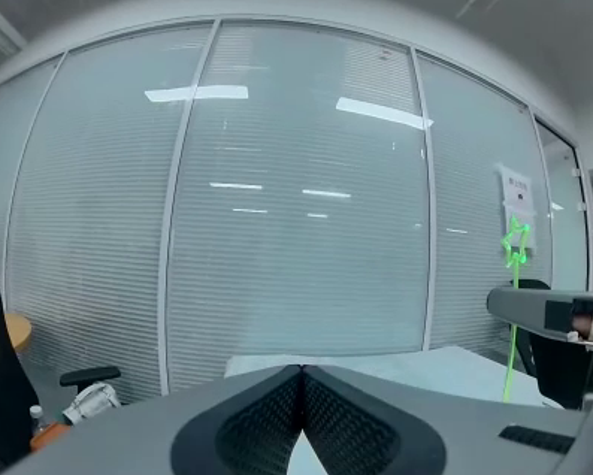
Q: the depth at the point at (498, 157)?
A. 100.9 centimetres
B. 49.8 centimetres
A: A
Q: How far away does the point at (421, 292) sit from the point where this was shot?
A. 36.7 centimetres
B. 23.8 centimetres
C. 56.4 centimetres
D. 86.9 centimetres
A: D
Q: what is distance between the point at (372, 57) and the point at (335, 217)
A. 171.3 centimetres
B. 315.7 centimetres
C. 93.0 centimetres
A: C
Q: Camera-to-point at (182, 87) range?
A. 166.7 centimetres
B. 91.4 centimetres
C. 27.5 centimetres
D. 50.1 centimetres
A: B
